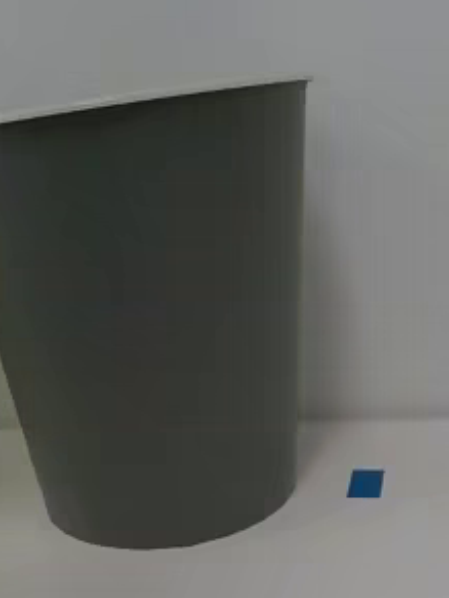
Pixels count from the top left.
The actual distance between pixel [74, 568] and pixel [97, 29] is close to 0.34 m.
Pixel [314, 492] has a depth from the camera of 0.47 m.
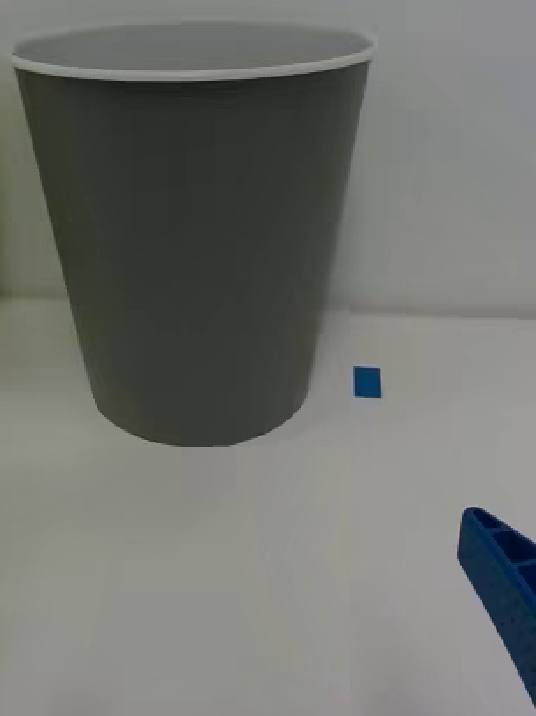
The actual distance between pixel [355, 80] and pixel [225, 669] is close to 0.29 m.
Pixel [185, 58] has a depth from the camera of 0.47 m.
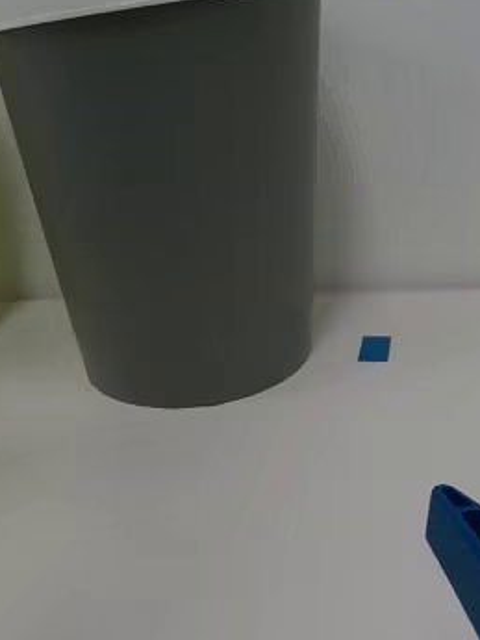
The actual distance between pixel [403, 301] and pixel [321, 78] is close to 0.17 m.
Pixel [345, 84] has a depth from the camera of 0.52 m.
